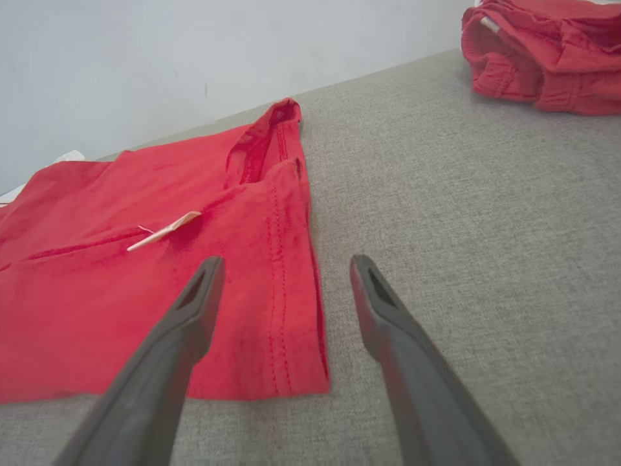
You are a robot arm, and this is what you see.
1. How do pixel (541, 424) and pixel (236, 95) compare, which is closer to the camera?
Pretty sure it's pixel (541, 424).
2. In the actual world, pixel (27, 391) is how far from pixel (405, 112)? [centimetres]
Looks like 28.5 cm.
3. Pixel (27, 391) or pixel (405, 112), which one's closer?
Should be pixel (27, 391).
